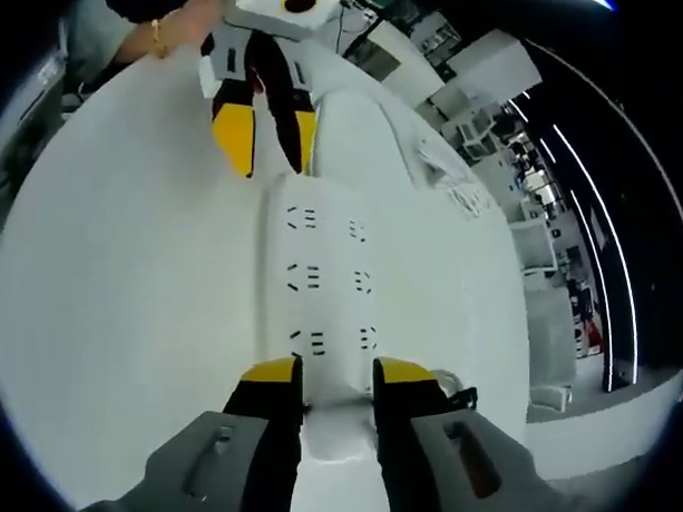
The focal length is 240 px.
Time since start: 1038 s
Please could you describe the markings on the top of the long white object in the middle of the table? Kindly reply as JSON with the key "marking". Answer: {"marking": "Groups of short, dark slots, some straight and some slanted, repeated along its length"}
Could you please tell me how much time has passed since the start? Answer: 1038 s
the depth at the white power strip at (319, 269)? Answer: It's 16.7 cm away.
How much distance lies between the white power strip at (319, 269) and the surface at (311, 331), point to point? Answer: Estimated: 4.4 cm.
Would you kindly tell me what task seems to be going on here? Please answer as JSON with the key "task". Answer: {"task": "Handling a power strip with two grippers, possibly to move it or plug something in"}
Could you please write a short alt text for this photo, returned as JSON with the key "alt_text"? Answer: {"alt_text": "Fisheye view of two robot grippers with yellow-tipped fingers around a white power strip on a white table, with a room in the background."}
